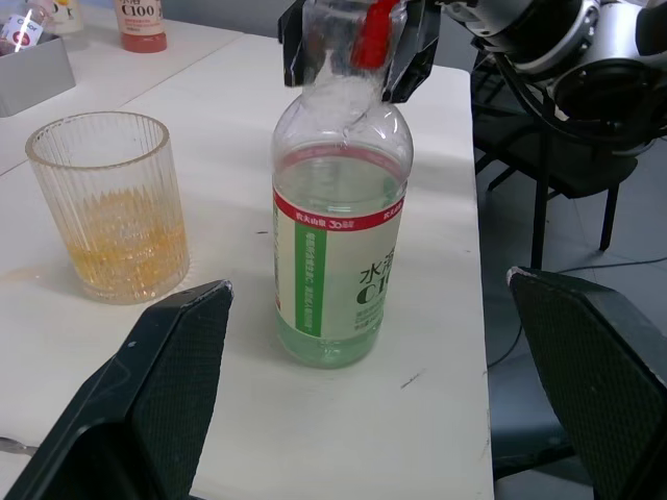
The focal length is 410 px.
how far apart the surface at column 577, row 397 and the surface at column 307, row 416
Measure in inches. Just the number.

5.9

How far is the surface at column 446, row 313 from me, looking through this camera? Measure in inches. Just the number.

10.4

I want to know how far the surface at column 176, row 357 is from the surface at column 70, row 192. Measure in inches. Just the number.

6.7

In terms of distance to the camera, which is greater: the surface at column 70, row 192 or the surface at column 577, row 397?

surface at column 70, row 192

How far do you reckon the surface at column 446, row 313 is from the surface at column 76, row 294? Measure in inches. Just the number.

9.1

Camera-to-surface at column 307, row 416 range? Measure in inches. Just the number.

7.9

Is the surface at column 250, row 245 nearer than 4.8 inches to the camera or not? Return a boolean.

False

